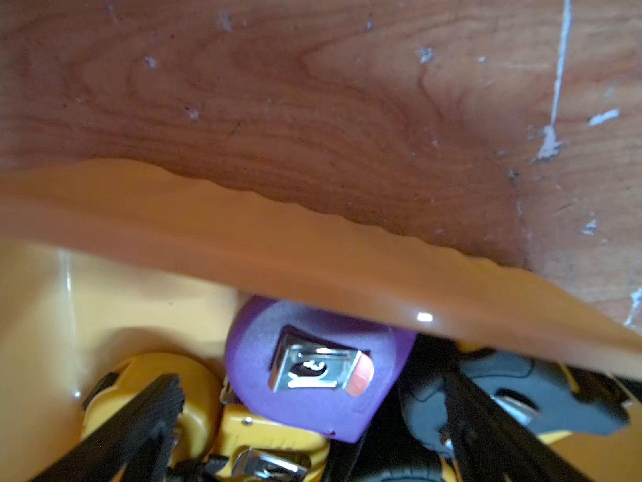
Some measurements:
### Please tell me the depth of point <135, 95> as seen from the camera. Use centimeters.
8.6

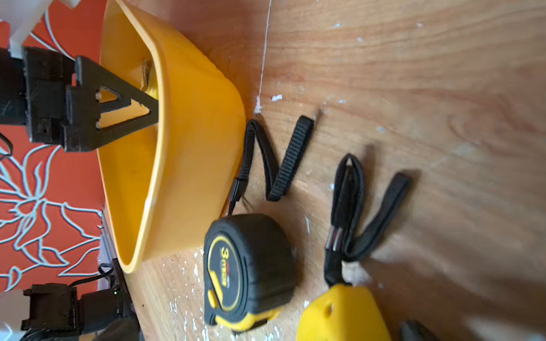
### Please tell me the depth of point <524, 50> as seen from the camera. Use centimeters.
8.5

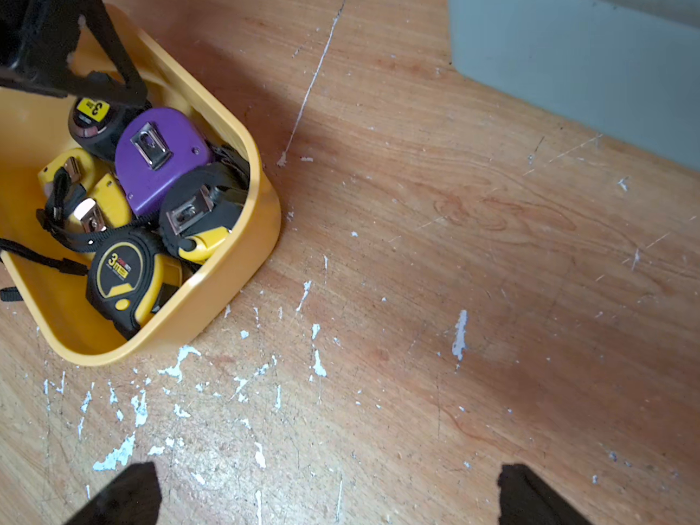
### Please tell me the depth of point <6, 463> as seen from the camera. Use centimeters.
26.0

